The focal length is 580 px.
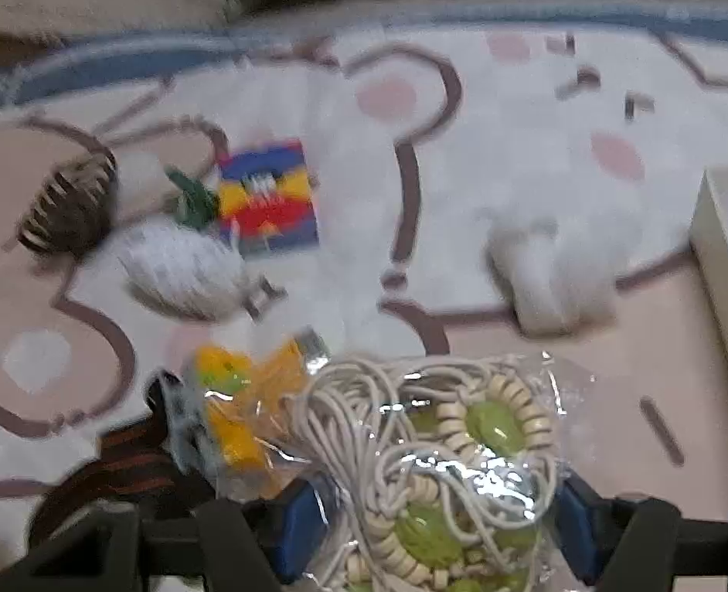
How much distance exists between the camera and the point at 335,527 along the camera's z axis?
0.121 meters

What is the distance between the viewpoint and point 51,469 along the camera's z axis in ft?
0.906

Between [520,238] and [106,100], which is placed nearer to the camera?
[520,238]

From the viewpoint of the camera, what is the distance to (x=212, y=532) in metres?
0.082

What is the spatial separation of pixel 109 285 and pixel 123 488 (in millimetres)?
174

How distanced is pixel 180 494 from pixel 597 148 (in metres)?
0.315

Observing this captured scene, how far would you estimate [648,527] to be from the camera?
7.6 cm

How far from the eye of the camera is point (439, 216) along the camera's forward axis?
337 mm

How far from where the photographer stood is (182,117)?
45.3cm

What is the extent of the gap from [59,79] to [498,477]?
592 mm

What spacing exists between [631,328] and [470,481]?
18.3 cm

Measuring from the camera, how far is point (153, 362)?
31.3 centimetres

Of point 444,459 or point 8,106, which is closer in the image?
point 444,459

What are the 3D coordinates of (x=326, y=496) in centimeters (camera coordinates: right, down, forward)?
(-0.9, 4.4, 12.2)

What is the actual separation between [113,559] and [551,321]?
22.7cm

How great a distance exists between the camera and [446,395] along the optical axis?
130mm

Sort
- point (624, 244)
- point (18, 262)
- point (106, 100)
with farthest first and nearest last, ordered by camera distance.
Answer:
point (106, 100)
point (18, 262)
point (624, 244)

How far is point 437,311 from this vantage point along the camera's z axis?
0.964ft

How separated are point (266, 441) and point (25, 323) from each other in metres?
0.240

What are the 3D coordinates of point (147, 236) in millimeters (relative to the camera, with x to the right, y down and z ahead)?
(-128, -36, 323)

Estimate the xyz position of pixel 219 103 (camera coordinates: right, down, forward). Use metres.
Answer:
(-0.123, -0.158, 0.450)

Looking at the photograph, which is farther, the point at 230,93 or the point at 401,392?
the point at 230,93

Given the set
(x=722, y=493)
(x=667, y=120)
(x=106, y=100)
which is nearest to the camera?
(x=722, y=493)
